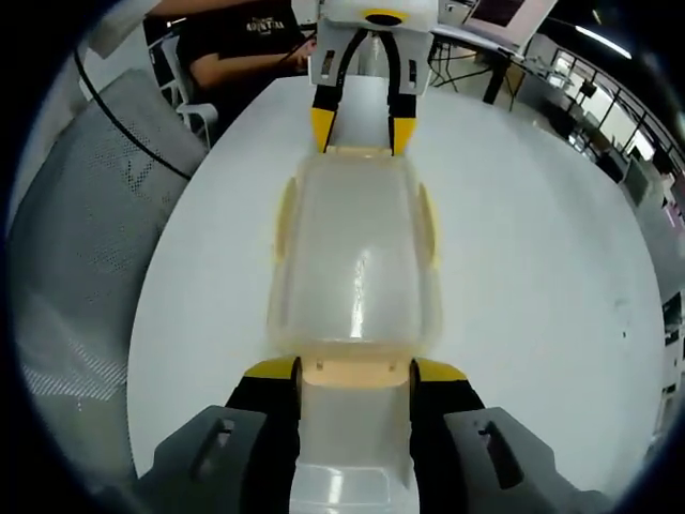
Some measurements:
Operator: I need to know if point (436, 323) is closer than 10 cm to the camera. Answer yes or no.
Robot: no
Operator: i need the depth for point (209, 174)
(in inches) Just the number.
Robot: 7.9
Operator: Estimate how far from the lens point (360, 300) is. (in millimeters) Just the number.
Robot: 141
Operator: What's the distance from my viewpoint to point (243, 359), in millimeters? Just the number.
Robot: 124
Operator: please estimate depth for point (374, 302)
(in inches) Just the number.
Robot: 5.6
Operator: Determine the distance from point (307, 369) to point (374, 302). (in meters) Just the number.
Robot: 0.058
